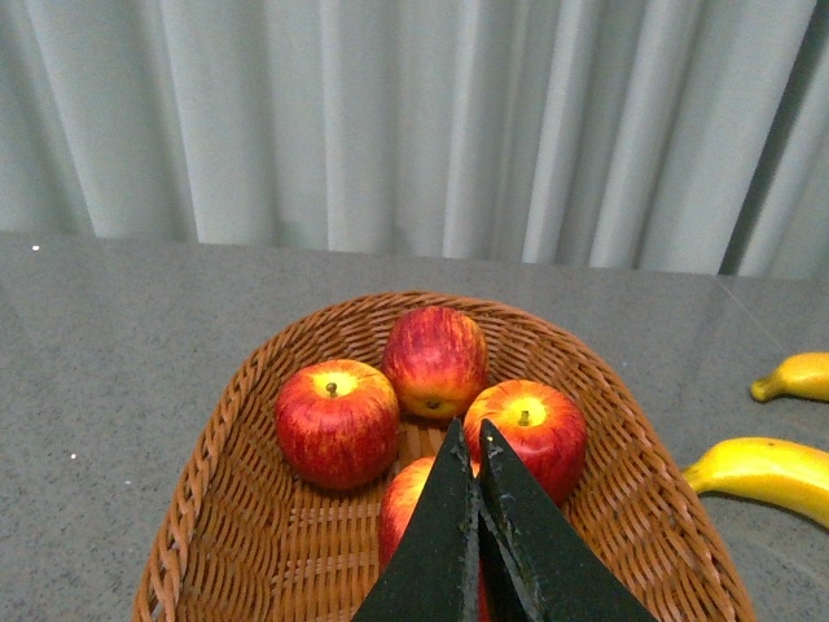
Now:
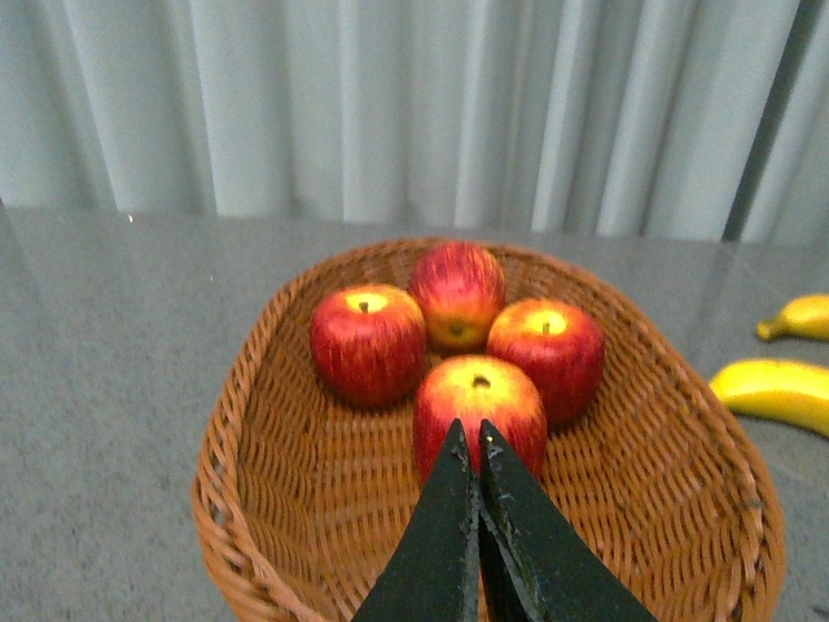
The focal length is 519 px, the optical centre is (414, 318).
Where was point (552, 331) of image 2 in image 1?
[531, 421]
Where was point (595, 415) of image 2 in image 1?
[576, 503]
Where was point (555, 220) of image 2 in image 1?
[547, 251]
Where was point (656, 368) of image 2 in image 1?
[640, 463]
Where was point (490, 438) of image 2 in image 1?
on the gripper
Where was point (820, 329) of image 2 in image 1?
[817, 390]
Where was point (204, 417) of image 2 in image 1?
[162, 502]
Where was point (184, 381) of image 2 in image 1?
[147, 451]
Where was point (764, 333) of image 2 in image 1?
[759, 393]
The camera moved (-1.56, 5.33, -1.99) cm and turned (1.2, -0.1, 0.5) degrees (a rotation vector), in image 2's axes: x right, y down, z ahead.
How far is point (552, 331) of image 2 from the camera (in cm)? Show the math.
Same point in image 1: (531, 421)
Lens distortion: small
Without the rotation = (531, 421) rotated by (-1.2, 0.1, -0.5) degrees = (533, 431)
Shift in y = 431 - 331 = 100 px
Pixels from centre = 431 - 318 = 113 px
Depth = (focal length · move down - pixels from centre · move ahead) / shift = (519 · 5.33 - 113 · (-1.99)) / 100 = (2766.27 - (-224.87)) / 100 = 2991.14 / 100 = 29.9 cm
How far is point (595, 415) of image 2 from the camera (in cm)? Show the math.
Same point in image 1: (576, 503)
Lens distortion: small
Without the rotation = (576, 503) rotated by (-1.2, 0.1, -0.5) degrees = (580, 514)
Shift in y = 514 - 415 = 99 px
Pixels from centre = 514 - 318 = 196 px
Depth = (focal length · move down - pixels from centre · move ahead) / shift = (519 · 5.33 - 196 · (-1.99)) / 99 = (2766.27 - (-390.04)) / 99 = 3156.31 / 99 = 31.9 cm
